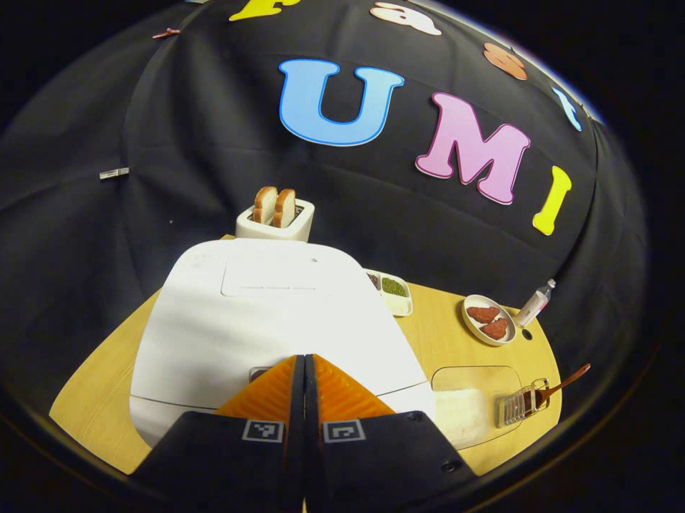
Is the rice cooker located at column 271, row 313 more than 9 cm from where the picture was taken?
Yes.
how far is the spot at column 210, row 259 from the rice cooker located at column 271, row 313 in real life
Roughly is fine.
12 cm.
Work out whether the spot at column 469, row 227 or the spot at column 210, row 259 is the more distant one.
The spot at column 469, row 227.
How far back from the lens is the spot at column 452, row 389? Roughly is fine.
33 cm.
